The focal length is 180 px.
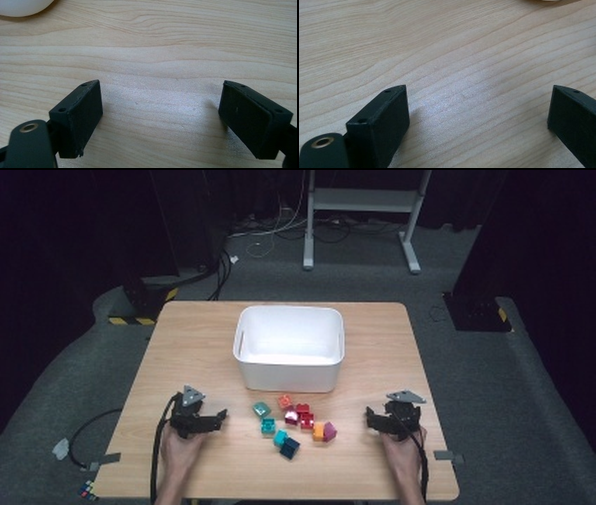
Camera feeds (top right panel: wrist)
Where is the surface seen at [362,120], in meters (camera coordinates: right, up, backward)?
(-0.029, -0.012, -0.065)

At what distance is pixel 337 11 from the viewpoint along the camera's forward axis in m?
0.153

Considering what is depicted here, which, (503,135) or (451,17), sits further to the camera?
(451,17)

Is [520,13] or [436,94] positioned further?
[520,13]

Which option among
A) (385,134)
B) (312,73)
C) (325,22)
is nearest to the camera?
(385,134)

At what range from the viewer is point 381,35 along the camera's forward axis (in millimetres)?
138

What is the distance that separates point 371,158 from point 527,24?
5.17 inches

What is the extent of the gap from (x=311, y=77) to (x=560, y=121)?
0.145 meters

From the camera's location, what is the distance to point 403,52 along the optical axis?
0.129 meters

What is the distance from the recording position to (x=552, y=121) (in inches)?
3.64

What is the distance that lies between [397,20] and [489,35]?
0.072m

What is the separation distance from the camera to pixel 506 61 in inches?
4.72

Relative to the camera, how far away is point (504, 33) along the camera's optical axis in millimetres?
132

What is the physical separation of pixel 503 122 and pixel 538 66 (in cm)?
4.6

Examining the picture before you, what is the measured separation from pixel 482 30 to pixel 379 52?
75 millimetres

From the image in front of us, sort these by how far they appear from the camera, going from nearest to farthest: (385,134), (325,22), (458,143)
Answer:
(385,134) → (458,143) → (325,22)

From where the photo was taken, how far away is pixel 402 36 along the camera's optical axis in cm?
13.6

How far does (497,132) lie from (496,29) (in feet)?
0.251

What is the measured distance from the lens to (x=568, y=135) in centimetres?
7.2

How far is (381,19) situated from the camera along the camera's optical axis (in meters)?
0.146

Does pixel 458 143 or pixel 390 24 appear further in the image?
pixel 390 24

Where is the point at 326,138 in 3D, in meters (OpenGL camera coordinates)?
(-0.040, -0.018, -0.063)

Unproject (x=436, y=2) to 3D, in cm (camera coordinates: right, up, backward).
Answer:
(-0.8, 6.7, -15.2)
